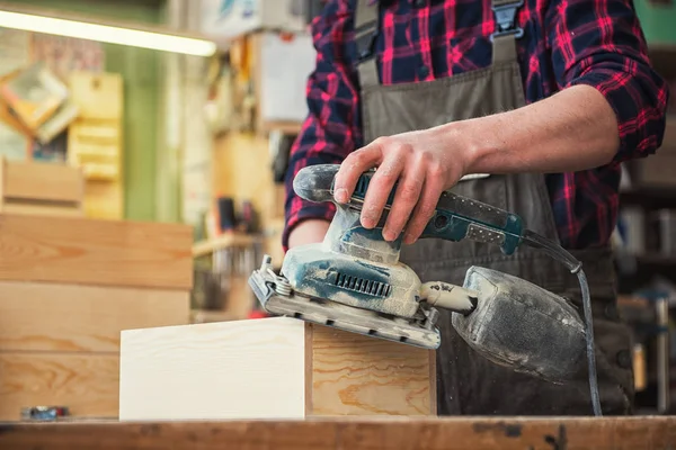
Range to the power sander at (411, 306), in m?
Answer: Approx. 1.78 metres
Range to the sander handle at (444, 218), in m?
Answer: Approx. 1.84 metres
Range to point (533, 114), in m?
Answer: Approx. 1.86 metres
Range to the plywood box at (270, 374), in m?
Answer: Approx. 1.78 metres
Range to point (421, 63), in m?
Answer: Approx. 2.32 metres
